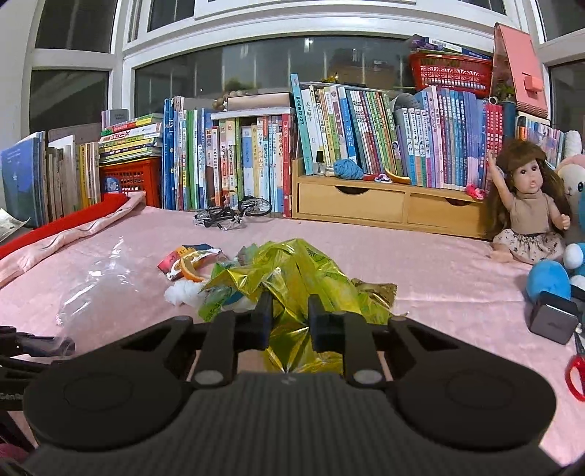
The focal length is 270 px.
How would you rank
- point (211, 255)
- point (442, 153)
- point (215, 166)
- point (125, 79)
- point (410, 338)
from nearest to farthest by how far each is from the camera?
point (410, 338) < point (211, 255) < point (442, 153) < point (215, 166) < point (125, 79)

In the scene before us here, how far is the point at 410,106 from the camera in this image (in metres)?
0.511

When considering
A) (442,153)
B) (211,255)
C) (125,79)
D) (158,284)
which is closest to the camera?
(158,284)

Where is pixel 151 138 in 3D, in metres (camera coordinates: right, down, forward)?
(-0.357, -0.246, 0.616)

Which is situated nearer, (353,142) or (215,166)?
(353,142)

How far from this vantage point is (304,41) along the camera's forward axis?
709 millimetres

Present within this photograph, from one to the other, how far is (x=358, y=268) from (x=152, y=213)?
0.524 metres

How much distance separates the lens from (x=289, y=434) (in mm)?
40

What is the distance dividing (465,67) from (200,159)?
2.274 feet

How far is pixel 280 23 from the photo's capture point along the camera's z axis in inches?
24.97

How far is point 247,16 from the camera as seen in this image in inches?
24.87

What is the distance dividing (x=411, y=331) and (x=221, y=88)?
98.9 cm

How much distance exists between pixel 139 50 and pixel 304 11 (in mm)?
647

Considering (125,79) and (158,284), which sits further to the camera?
(125,79)

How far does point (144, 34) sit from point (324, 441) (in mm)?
1233

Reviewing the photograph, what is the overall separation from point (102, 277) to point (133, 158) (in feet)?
1.394

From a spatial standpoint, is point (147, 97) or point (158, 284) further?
point (147, 97)

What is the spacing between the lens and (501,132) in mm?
450

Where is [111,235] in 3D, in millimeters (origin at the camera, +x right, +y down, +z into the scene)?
(-372, 5, 485)

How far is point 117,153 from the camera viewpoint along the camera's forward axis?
0.645m

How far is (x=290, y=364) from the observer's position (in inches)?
5.17

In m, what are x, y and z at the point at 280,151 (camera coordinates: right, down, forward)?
(-0.019, -0.186, 0.605)

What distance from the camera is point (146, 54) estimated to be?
2.494ft
